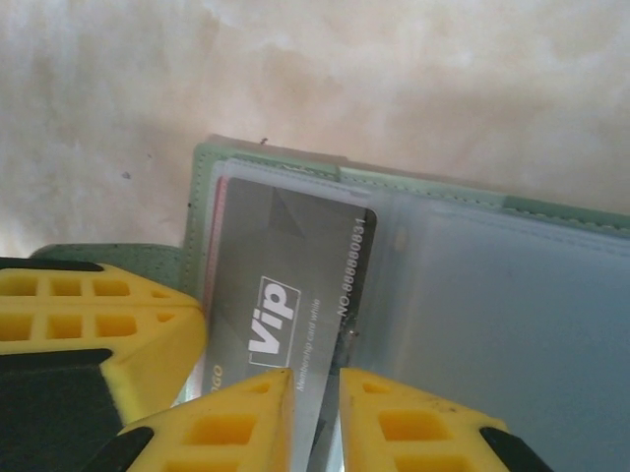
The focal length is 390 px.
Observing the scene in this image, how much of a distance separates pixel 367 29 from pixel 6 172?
24.1 cm

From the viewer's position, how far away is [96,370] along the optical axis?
0.296 ft

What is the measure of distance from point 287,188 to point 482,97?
0.184ft

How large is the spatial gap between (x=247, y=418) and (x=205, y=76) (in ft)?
0.386

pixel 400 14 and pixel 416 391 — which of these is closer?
pixel 416 391

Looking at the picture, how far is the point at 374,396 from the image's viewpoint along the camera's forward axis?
7.4cm

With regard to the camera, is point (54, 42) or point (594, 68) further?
point (54, 42)

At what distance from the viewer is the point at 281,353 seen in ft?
0.389

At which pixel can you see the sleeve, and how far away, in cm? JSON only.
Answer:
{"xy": [285, 246], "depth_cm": 11.5}

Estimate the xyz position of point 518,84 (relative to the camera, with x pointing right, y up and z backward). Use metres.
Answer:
(0.046, 0.035, -0.086)

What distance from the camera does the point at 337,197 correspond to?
0.105 m

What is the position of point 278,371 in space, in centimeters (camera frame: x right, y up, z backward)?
(-0.8, -3.0, -8.7)

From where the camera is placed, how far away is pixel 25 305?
0.100 metres

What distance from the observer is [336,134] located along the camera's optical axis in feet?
0.367

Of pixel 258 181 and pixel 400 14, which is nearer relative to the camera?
pixel 400 14

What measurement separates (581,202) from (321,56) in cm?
7.8

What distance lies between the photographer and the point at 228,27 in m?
0.131

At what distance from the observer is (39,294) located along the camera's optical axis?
107 millimetres
